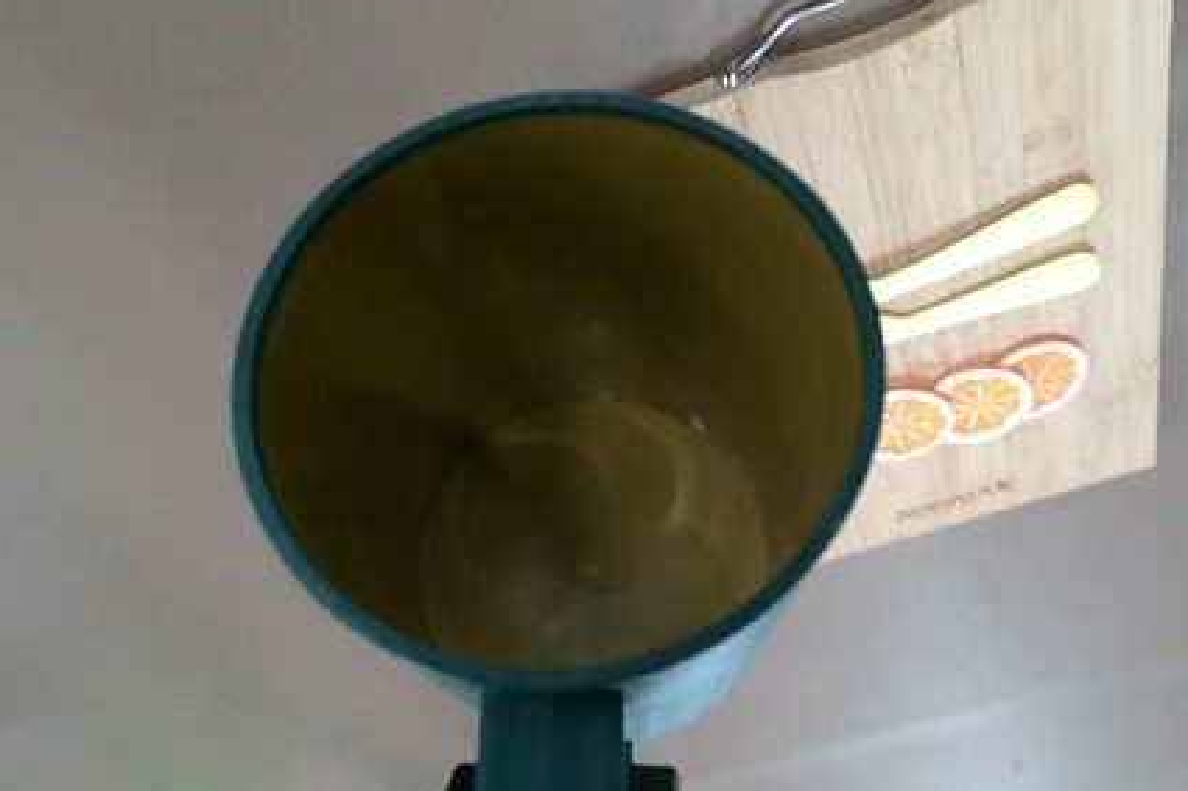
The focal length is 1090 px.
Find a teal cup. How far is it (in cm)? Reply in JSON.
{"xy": [560, 350], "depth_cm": 18.8}
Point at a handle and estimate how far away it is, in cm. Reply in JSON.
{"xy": [1058, 211], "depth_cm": 48.5}
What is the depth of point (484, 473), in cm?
20.0
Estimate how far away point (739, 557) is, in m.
0.193
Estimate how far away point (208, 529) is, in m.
0.610
